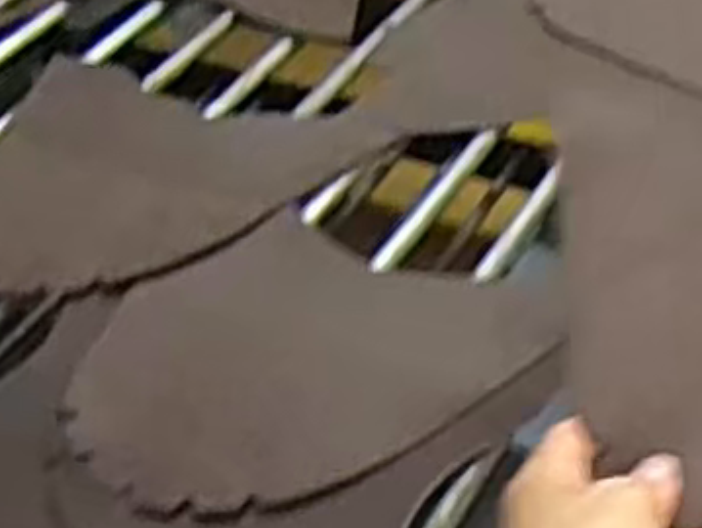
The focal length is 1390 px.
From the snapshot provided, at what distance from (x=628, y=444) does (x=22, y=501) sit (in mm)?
286

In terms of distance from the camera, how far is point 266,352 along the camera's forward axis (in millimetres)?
695

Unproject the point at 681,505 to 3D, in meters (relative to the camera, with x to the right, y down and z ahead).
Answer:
(0.116, 0.085, 0.483)

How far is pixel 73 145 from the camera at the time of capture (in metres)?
0.86

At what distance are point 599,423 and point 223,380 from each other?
23.1cm

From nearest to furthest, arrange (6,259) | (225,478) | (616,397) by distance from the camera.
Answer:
(616,397) → (225,478) → (6,259)

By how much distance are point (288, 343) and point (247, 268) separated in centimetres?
6.7

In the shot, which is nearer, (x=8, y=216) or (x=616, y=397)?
(x=616, y=397)

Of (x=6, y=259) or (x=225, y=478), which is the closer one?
(x=225, y=478)

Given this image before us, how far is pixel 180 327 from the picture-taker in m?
0.71

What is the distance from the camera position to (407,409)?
2.179 feet

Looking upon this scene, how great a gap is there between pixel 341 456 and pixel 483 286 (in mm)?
138

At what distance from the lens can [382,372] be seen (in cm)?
68.2

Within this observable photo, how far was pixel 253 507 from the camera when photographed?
0.62m

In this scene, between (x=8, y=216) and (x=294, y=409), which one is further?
(x=8, y=216)

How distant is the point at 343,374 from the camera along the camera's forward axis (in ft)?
2.24

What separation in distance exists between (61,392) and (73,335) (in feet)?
0.14

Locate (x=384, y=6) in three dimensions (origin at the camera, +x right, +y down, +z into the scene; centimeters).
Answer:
(2.3, -17.8, 96.1)

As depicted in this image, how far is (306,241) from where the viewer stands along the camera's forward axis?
76.7 cm

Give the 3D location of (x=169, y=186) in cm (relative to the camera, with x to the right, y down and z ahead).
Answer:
(-10.8, -4.6, 83.3)

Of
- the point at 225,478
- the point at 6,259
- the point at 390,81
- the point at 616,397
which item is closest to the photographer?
the point at 616,397

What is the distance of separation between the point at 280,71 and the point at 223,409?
311 millimetres

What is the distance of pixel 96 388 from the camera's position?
680 millimetres
